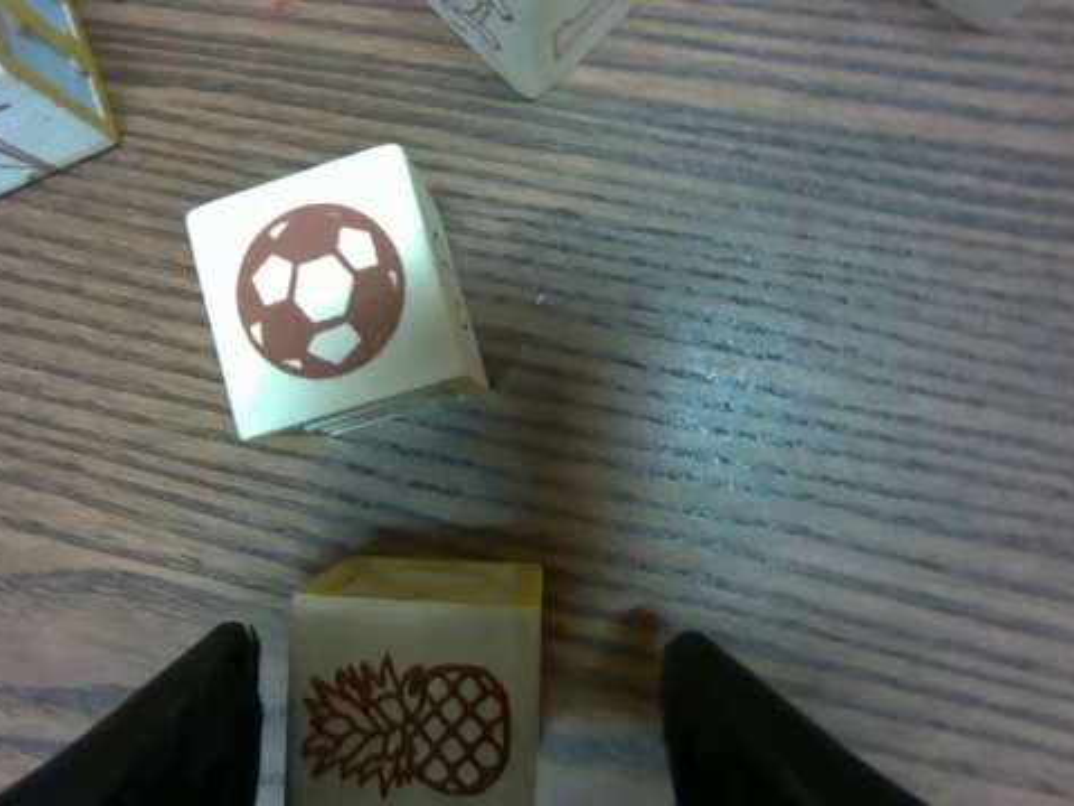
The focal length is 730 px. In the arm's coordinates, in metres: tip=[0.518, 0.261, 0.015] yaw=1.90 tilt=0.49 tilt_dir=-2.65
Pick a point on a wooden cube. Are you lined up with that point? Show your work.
Wooden cube: pixel (412, 728)
Where the gripper would land: (477, 666)
Offset right in the picture ≈ -0.006 m
Offset up in the picture ≈ -0.003 m
Picture right, in the arm's axes = (cos(yaw), sin(yaw)) = (cos(1.90), sin(1.90)) = (-0.323, 0.946)
Picture up, in the arm's axes = (-sin(yaw), cos(yaw)) = (-0.946, -0.323)
Move = offset right × picture right + offset up × picture up = -0.006 × (-0.323, 0.946) + (-0.003) × (-0.946, -0.323) = (0.005, -0.005) m
New position = tip + move = (0.518, 0.261) + (0.005, -0.005) = (0.523, 0.256) m
Length of the move = √(0.005² + (-0.005)²) = 0.007 m
Lined up (within 0.02 m)? 0.007 < 0.02, so yes
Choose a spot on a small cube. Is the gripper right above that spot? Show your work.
Small cube: pixel (343, 336)
Where the gripper would land: (477, 666)
Offset right in the picture ≈ -0.015 m
Offset up in the picture ≈ 0.042 m
Picture right, in the arm's axes = (cos(yaw), sin(yaw)) = (cos(1.90), sin(1.90)) = (-0.323, 0.946)
Picture up, in the arm's axes = (-sin(yaw), cos(yaw)) = (-0.946, -0.323)
Move = offset right × picture right + offset up × picture up = -0.015 × (-0.323, 0.946) + 0.042 × (-0.946, -0.323) = (-0.035, -0.028) m
New position = tip + move = (0.518, 0.261) + (-0.035, -0.028) = (0.483, 0.233) m
Length of the move = √((-0.035)² + (-0.028)²) = 0.045 m
Lined up (within 0.02 m)? 0.045 ≥ 0.02, so no
